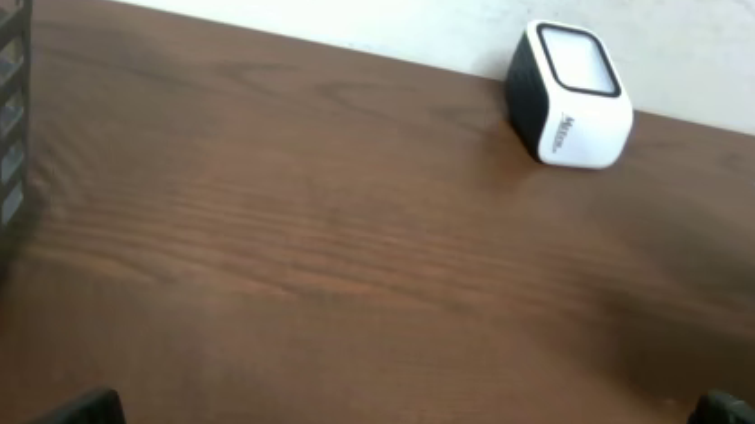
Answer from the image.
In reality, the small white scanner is 0.121 m wide.
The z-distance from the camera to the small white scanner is 0.484 m.
